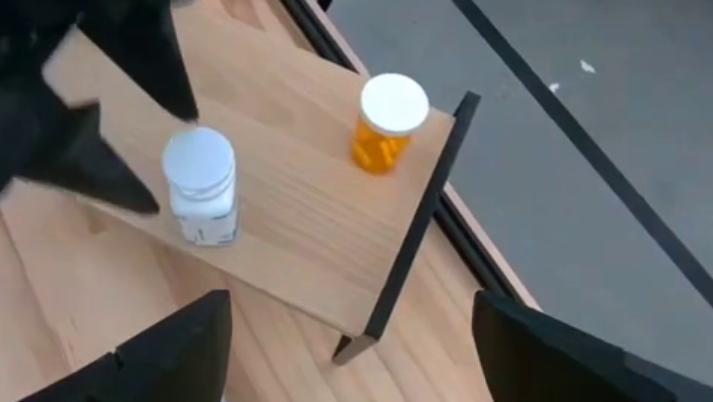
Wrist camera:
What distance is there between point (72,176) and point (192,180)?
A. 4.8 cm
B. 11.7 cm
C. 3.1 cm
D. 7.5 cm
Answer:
D
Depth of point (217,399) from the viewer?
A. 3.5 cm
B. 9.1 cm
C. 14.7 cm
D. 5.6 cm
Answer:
B
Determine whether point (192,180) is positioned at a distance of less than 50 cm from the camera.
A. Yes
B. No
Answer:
A
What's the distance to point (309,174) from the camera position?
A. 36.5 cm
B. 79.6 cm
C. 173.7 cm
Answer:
A
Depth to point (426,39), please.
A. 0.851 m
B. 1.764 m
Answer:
B
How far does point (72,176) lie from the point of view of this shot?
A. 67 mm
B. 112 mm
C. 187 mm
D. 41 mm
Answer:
C
